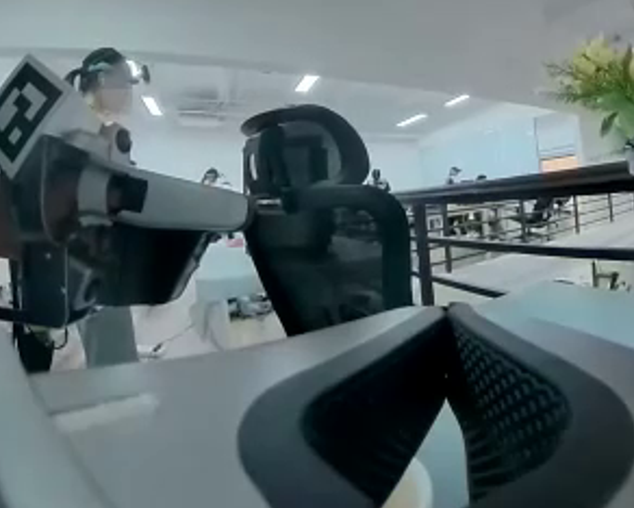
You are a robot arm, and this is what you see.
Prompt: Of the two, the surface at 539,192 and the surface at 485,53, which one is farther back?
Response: The surface at 485,53

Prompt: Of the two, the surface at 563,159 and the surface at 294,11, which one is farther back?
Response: The surface at 563,159

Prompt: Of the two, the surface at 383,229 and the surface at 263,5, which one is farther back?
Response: The surface at 263,5

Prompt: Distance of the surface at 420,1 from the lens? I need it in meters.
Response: ~2.64 m

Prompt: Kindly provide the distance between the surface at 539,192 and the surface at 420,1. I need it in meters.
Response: ~3.09 m

